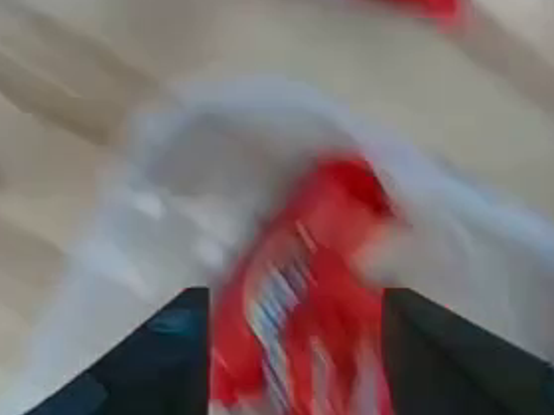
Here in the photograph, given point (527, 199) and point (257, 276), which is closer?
point (257, 276)

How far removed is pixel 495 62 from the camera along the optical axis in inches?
7.93

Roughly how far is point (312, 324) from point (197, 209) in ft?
0.163

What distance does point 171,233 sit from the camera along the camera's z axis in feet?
0.656

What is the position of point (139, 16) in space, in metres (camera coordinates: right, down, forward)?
(-0.039, -0.054, 0.182)

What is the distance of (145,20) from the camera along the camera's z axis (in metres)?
0.183

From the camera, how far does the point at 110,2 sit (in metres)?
0.180

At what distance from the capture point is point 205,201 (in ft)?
0.653

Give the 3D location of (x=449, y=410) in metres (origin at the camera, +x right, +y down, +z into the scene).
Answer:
(0.022, 0.026, 0.082)

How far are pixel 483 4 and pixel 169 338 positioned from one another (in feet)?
0.513

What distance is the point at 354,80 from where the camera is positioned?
0.196m

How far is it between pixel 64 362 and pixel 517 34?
177 millimetres

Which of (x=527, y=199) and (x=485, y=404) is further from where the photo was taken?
(x=527, y=199)

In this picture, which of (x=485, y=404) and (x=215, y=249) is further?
(x=215, y=249)

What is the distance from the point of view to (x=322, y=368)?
19.0 cm

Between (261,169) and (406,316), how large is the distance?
0.357 feet

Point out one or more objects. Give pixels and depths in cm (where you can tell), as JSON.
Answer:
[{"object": "clear bin", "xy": [553, 288]}, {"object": "red candy", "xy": [302, 354], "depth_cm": 18.9}]

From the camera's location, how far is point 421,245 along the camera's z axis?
212 mm
